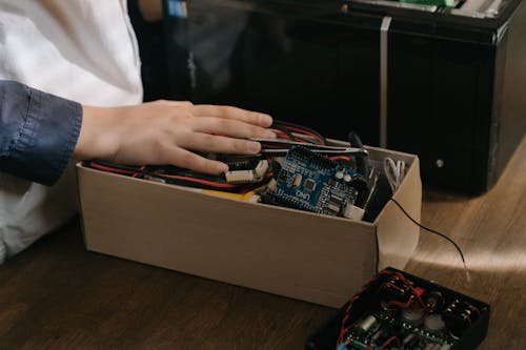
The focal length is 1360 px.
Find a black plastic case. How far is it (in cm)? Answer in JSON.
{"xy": [375, 304], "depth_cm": 110.8}
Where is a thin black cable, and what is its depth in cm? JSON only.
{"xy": [432, 231], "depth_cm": 119.9}
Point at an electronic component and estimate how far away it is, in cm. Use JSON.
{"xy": [316, 184], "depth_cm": 112.8}
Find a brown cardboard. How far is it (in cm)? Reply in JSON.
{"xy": [247, 235], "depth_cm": 114.4}
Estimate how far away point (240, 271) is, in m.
1.165
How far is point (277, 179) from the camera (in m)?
1.149
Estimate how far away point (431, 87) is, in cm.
125.1
